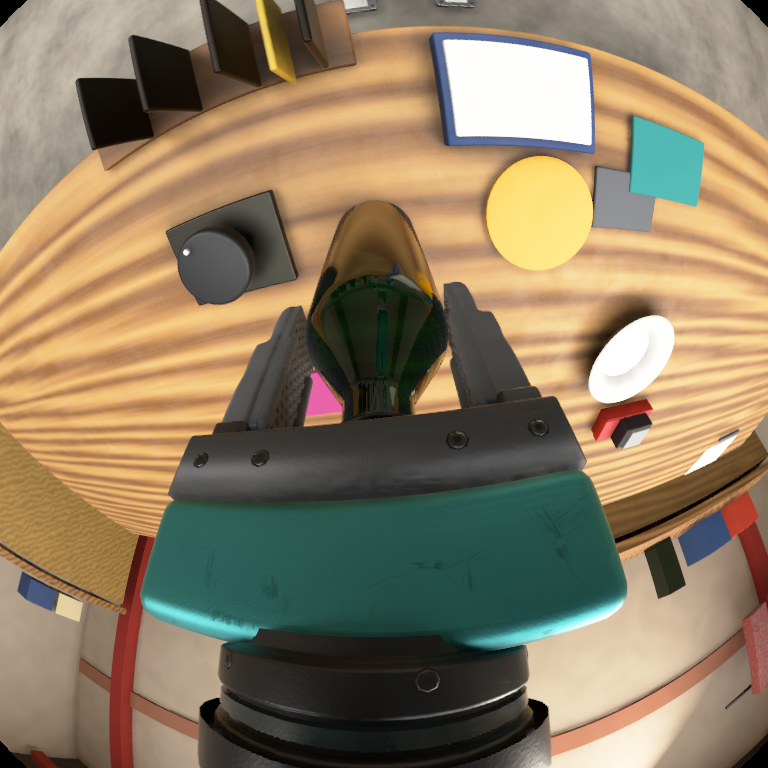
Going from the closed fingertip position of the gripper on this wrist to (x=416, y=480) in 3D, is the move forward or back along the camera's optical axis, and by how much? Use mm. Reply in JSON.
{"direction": "back", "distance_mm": 93}

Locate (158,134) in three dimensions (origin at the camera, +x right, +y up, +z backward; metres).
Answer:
(-0.185, 0.205, -0.153)

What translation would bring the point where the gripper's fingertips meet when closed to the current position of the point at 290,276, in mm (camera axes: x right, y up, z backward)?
(-79, 63, -110)

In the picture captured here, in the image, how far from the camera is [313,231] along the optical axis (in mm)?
242

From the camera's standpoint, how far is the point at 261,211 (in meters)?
0.217

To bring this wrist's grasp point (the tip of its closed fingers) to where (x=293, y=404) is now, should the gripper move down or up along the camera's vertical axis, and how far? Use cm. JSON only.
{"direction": "down", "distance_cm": 4.0}

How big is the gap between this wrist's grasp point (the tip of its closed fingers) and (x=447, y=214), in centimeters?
15.1

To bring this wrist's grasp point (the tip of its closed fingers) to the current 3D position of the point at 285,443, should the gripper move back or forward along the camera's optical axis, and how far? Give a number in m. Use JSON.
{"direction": "back", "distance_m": 0.082}

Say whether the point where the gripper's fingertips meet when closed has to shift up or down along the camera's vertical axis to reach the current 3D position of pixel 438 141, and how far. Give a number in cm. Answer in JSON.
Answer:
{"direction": "up", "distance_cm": 15.6}

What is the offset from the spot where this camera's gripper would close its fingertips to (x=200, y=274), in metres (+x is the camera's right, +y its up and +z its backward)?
(-0.143, 0.056, -0.064)

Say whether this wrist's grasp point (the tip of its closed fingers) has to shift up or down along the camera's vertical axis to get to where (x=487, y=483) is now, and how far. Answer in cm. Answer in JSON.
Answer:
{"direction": "down", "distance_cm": 5.0}

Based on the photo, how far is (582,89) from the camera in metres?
0.131

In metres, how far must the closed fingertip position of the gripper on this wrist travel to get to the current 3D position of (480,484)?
0.110

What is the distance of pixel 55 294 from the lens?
0.237 meters

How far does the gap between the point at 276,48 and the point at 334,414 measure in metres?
0.384

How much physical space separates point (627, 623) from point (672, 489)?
104.9 centimetres

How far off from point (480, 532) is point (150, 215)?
337 mm

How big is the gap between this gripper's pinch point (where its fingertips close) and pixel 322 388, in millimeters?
225

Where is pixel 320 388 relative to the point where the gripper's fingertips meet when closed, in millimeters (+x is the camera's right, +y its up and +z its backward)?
(-70, -37, -211)

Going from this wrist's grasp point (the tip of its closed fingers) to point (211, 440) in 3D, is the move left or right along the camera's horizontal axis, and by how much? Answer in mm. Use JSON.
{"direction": "left", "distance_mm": 41}
